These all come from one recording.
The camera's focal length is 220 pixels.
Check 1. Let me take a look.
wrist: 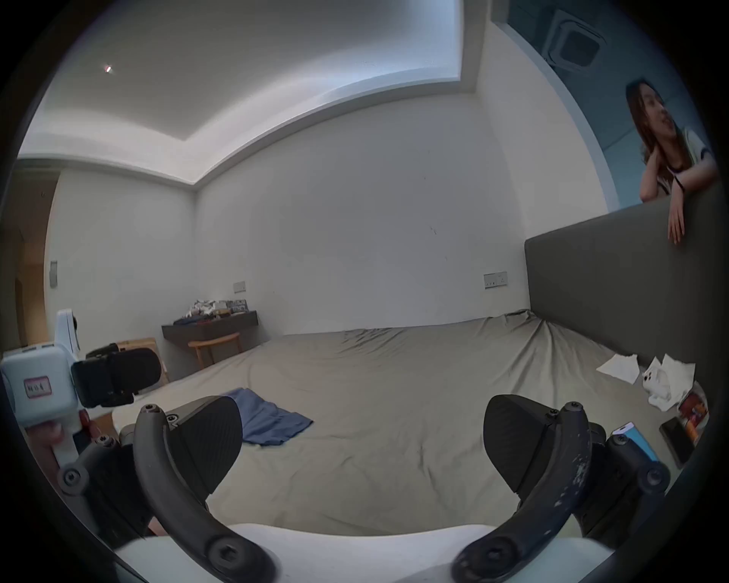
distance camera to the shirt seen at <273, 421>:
1.7 ft.
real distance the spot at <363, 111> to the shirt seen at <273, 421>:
7.1 ft.
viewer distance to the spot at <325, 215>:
5.2 ft.
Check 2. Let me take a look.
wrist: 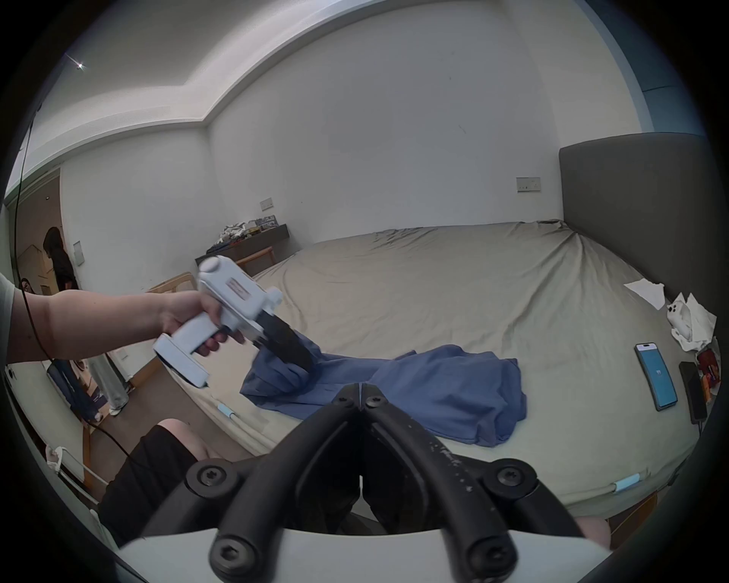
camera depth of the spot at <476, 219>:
4.2 ft.
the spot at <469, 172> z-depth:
3.8 ft.
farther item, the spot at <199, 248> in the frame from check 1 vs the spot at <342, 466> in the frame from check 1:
The spot at <199, 248> in the frame from check 1.
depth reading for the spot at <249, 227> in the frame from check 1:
5.9 ft.
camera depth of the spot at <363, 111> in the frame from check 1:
4.7 ft.
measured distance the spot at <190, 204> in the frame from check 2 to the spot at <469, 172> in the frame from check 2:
8.8 ft.
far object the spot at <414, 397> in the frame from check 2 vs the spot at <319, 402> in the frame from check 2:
The spot at <319, 402> in the frame from check 2.
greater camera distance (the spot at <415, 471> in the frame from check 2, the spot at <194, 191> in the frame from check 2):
The spot at <194, 191> in the frame from check 2.
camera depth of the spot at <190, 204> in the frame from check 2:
5.7 ft.
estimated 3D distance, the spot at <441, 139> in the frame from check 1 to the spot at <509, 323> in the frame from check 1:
4.6 ft.
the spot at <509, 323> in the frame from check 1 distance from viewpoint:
3.6 ft.
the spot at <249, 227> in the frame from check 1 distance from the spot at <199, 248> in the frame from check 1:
2.9 ft.
